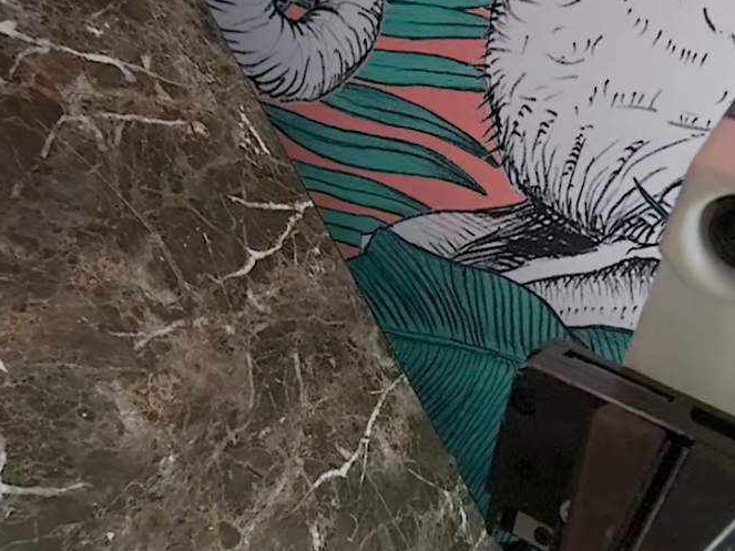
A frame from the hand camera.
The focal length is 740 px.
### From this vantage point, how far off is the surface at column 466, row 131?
approximately 0.738 m

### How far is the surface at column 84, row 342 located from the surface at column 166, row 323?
approximately 0.064 m

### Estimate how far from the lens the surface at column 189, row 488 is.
approximately 0.471 m

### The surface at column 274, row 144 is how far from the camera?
approximately 0.727 m

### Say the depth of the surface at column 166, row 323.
approximately 0.519 m

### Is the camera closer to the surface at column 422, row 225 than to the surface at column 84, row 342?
no

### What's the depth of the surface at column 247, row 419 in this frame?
approximately 0.536 m

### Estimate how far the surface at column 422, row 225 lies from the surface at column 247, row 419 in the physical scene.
approximately 0.311 m

